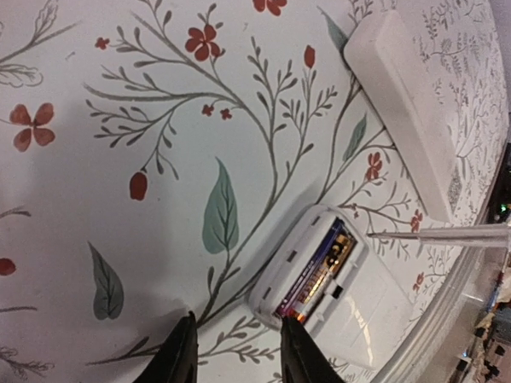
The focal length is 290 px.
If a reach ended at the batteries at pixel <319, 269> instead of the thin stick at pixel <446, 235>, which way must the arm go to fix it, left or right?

right

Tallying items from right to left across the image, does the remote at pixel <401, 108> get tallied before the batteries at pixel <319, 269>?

yes

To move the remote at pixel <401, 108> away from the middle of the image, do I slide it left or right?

right

